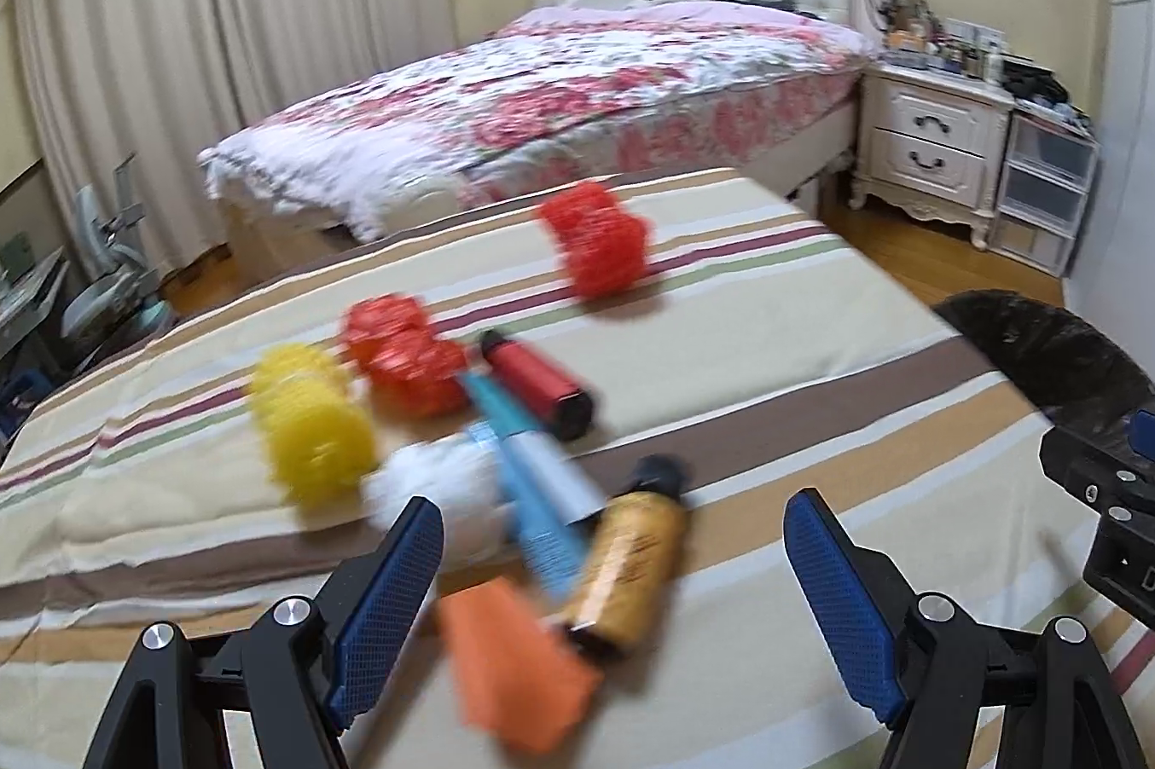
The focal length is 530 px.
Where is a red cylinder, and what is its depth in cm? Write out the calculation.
Location: (537, 384)
Endpoints: (518, 400), (555, 362)
Apparent span = √((555 - 518)² + (400 - 362)²) = 53 px
True span ≈ 2.2 cm
Distance = focal length · true span / apparent span = 530 · 2.2 / 53 = 22.0 cm
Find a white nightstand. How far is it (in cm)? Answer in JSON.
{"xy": [930, 145], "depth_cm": 139.5}
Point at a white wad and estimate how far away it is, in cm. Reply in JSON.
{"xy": [444, 490], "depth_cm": 15.8}
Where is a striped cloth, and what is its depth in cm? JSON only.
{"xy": [776, 349], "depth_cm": 24.1}
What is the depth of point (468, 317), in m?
0.290
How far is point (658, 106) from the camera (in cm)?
77.3
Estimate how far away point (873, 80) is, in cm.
139.6
